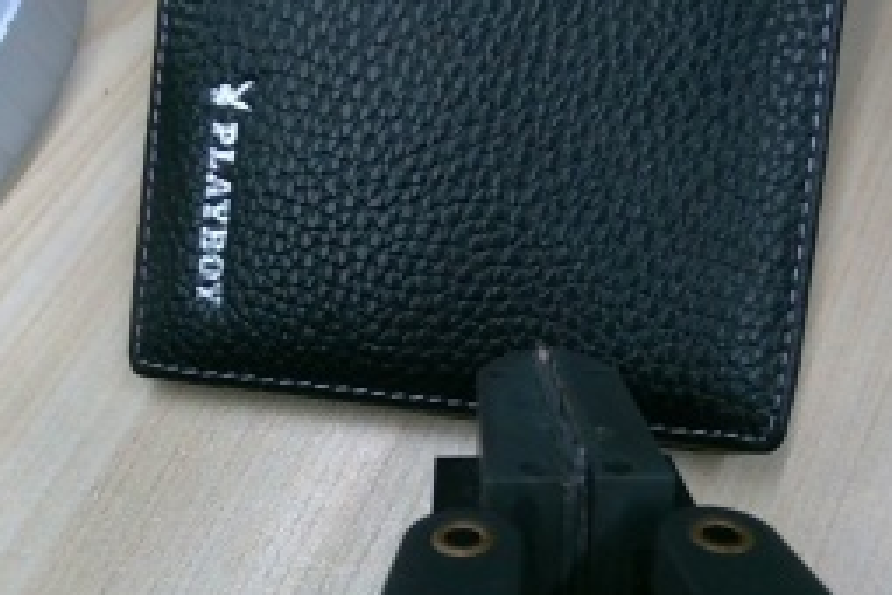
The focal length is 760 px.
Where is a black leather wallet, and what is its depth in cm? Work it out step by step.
Location: (491, 131)
Opposite edges: (152, 124), (816, 198)
Size in pixels = √((816 − 152)² + (198 − 124)²) = 668 px
Actual size ≈ 10.3 cm
Distance from the camera = focal length × actual size / size in pixels = 760 × 10.3 / 668 = 11.7 cm
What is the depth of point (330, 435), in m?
0.118
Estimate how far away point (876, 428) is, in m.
0.113
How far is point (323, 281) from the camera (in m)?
0.117
